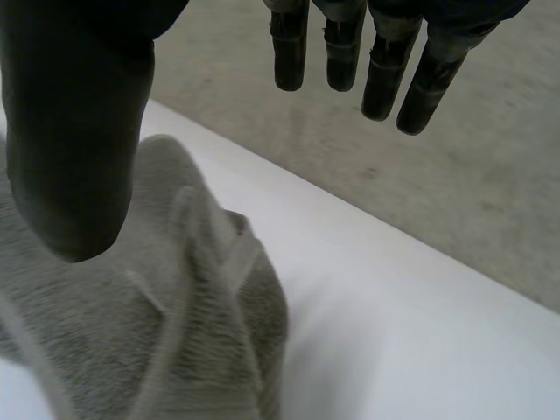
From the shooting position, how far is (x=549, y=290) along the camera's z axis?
0.549m

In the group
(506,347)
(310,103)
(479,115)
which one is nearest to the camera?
(506,347)

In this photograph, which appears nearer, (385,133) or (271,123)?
(385,133)

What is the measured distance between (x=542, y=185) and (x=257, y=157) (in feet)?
1.654

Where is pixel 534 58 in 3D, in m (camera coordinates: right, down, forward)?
(0.381, -0.221, 0.506)

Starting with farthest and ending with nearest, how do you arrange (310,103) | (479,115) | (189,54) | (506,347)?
1. (189,54)
2. (310,103)
3. (479,115)
4. (506,347)

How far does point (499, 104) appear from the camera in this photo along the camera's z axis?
1.757ft

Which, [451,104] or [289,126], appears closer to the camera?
[451,104]

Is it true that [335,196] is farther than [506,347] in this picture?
Yes

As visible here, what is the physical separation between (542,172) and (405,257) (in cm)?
24.8

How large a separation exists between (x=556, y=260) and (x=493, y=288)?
10.7 cm

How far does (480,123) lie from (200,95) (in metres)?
0.576

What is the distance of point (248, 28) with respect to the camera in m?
0.711

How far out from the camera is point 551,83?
502 millimetres

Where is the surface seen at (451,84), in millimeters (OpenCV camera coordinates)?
(287, -202, 562)

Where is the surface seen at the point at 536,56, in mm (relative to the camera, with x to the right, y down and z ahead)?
(384, -223, 504)

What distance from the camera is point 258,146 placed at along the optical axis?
749 mm

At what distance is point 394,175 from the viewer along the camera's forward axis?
630 millimetres

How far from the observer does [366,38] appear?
607mm

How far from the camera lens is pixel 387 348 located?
35.6cm

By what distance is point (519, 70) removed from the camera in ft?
1.694

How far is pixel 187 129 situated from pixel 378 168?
1.331 ft

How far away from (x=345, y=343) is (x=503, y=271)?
1.274ft
